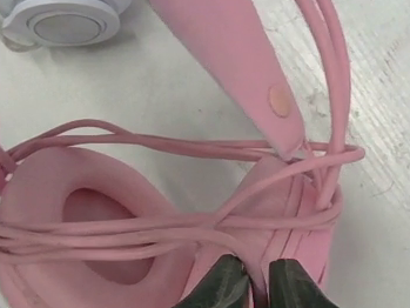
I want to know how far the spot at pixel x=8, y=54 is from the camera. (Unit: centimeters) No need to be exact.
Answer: 42
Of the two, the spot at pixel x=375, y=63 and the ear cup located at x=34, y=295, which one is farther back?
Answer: spot at pixel x=375, y=63
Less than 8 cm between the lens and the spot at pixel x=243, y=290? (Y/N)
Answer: N
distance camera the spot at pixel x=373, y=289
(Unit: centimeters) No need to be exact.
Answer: 32
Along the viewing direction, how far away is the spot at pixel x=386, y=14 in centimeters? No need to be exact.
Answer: 33
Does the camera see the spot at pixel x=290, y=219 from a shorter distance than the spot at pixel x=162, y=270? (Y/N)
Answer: Y
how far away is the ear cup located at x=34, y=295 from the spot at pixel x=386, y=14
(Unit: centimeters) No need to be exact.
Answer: 27
